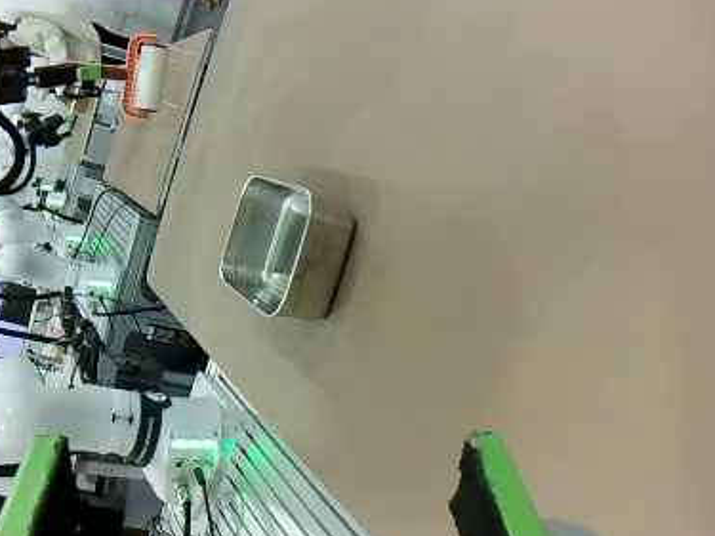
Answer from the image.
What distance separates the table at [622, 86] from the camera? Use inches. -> 16.5 in.
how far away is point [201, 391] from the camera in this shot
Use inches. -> 48.7 in.
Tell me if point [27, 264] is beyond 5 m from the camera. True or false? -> False.
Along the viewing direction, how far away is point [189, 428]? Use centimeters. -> 108.9 cm.
